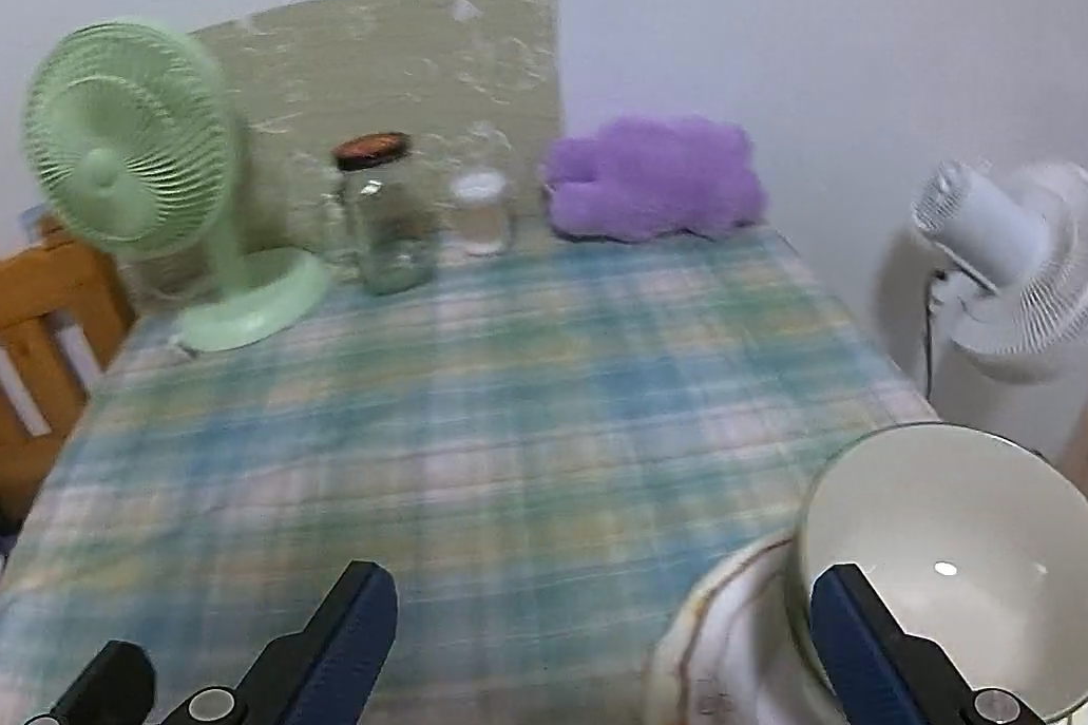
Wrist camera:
> Which half of the photo, left or right, would you crop off to get rid of the green fan at <129, 128>?
Left.
> Measuring horizontal pixel position from the image's left edge, is the white fan at <1043, 242> farther from that edge than the green fan at <129, 128>?
Yes.
> To tow the bowl at <985, 552> closer to the centre of the photo, which side of it should the rope be tied to, left or right?
Left.
> With depth measured from the camera, does `depth(the green fan at <129, 128>) > depth(the white fan at <1043, 242>)` hold?
No.
> If the arm drove the camera straight at either of the purple plush or the green fan at <129, 128> at the same speed, which would leave more time to stop before impact?
The purple plush.
